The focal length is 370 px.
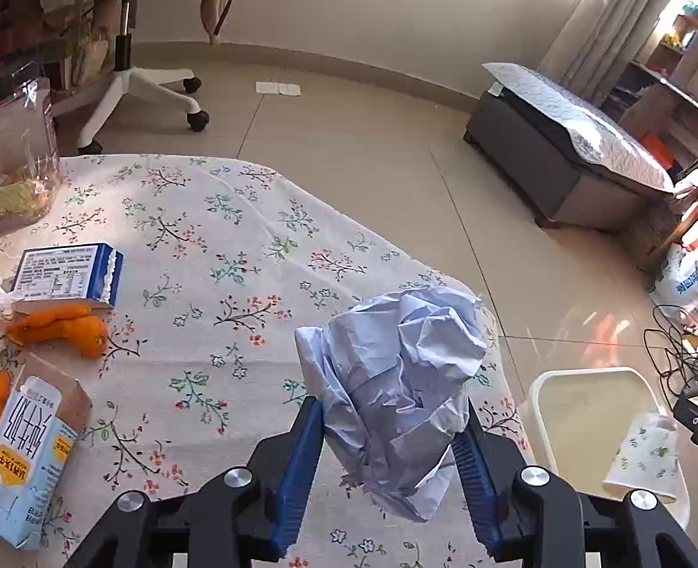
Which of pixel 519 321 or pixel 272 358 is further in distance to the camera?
pixel 519 321

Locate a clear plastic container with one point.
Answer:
[19,157]

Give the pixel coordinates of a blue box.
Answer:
[71,272]

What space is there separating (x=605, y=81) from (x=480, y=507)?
6.205ft

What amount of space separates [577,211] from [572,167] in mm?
174

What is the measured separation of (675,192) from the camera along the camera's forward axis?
0.934m

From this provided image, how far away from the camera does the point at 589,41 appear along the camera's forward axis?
3.516 feet

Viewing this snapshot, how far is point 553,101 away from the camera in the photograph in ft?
3.004

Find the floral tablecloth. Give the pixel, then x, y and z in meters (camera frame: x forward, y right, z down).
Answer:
[201,254], at (0.306, -0.128, -0.027)

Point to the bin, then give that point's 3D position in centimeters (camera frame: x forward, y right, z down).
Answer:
(551, 399), at (31.6, 19.8, 11.2)

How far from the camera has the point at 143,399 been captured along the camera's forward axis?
21.4 cm

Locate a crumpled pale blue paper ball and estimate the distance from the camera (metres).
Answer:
[395, 381], 0.105 metres

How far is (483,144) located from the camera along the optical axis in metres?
1.241

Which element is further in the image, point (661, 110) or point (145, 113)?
point (661, 110)

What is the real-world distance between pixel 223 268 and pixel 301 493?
0.252 m

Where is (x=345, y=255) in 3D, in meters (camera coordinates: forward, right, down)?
(0.372, -0.004, -0.028)

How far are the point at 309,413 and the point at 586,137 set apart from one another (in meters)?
1.049

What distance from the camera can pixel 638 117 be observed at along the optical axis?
1.201 meters

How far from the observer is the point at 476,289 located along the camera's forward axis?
770mm

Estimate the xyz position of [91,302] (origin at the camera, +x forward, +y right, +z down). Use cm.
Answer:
(23.4, -19.6, 0.9)

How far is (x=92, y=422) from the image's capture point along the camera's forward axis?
0.192m

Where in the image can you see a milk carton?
(25, 460)
